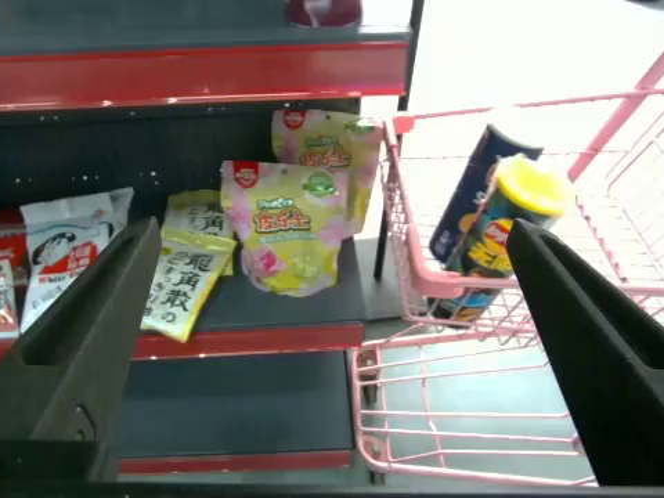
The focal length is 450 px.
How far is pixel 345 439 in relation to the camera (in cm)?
93.7

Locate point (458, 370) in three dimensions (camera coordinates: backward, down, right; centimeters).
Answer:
(-121.4, 31.6, 32.8)

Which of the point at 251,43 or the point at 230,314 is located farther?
the point at 230,314

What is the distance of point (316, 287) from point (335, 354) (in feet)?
1.318

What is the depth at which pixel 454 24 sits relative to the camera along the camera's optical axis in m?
2.658

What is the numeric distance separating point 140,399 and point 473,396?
0.798 m

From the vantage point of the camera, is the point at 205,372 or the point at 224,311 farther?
the point at 205,372

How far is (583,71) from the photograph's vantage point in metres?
2.388

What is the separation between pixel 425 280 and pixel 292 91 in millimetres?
221

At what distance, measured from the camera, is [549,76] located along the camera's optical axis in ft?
7.703

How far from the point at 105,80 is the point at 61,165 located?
50.9cm

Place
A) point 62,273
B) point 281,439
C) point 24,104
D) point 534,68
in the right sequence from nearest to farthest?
1. point 24,104
2. point 62,273
3. point 281,439
4. point 534,68

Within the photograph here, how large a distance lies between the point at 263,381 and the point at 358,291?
1.387ft

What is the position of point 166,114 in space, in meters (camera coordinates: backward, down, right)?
(-0.709, -0.214, -0.262)

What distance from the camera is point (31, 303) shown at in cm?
64.5

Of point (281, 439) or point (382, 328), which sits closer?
point (281, 439)

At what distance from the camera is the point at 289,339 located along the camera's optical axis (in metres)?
0.672

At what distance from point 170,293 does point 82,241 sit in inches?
6.93

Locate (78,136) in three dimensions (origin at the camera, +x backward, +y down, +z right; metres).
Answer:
(-0.725, -0.187, -0.419)

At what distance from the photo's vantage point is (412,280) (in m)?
0.475

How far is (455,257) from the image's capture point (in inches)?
19.88

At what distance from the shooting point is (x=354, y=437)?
94.5cm

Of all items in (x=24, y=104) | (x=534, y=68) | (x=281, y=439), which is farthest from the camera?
(x=534, y=68)
